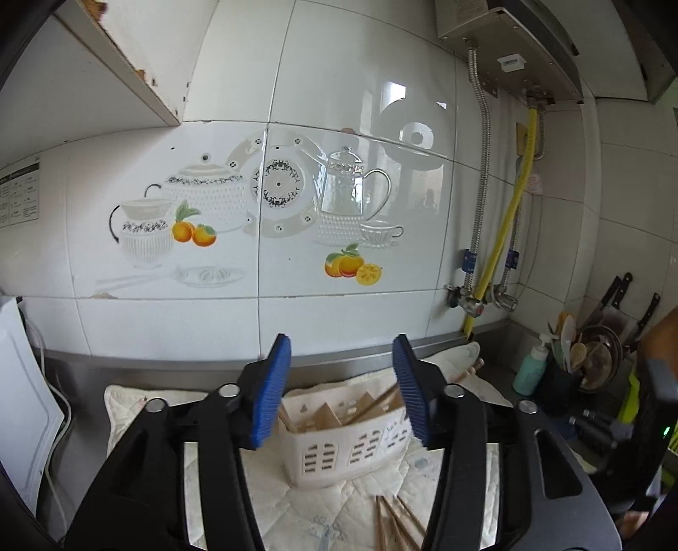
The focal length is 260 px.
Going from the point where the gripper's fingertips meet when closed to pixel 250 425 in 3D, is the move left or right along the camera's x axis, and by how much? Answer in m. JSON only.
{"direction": "left", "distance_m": 0.028}

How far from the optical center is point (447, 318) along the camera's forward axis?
1.753ft

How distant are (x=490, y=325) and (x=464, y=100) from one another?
1.761 ft

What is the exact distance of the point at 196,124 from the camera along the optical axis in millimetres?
268

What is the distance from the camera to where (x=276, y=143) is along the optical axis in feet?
1.041

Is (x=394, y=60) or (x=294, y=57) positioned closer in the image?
(x=294, y=57)

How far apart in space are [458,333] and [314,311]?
1.153 ft

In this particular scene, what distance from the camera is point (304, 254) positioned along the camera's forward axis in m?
0.379

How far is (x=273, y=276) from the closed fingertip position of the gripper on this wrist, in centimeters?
26.3

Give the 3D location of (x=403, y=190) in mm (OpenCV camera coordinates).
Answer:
(102, -137, 408)

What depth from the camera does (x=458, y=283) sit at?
20.20 inches

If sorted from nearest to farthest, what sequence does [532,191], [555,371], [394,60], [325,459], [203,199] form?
[325,459], [203,199], [394,60], [555,371], [532,191]

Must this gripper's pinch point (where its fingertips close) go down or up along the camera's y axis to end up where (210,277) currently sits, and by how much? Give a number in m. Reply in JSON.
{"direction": "up", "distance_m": 0.030}

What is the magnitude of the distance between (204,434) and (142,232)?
0.342m

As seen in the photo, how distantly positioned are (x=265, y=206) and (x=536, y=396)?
712 millimetres

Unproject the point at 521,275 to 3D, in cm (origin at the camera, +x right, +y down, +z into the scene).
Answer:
(49.9, 0.4, 60.6)

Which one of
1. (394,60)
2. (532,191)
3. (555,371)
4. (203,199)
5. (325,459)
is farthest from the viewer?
(532,191)

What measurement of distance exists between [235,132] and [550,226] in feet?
2.349

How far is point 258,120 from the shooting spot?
0.298m

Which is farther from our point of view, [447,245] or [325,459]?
[447,245]

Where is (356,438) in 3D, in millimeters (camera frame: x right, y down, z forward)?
(17, 194, 265)

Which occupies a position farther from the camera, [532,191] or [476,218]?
[532,191]

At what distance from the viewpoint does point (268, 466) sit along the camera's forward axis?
0.300 meters

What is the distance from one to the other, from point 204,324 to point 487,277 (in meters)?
0.554

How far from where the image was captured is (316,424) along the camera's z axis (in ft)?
1.003

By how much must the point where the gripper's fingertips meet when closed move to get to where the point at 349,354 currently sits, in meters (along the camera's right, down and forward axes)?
(0.014, 0.108, 0.319)

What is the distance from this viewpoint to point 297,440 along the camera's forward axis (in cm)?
23.5
